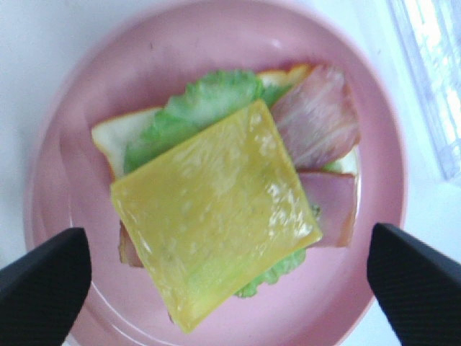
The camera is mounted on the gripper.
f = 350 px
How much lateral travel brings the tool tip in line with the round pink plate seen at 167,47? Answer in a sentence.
For the fingers to line up with the round pink plate seen at 167,47, the hand should shift 3.0 cm left.
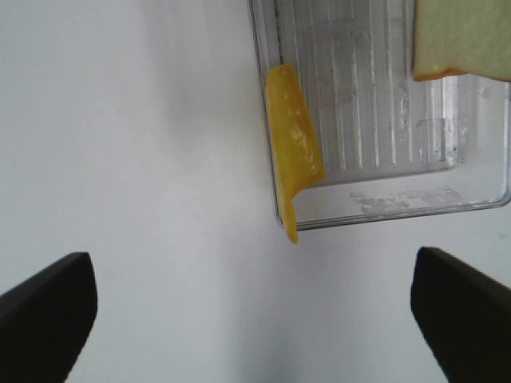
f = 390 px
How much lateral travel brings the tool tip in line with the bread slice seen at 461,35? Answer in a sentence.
For the fingers to line up with the bread slice seen at 461,35, the hand should shift 10.6 cm right.
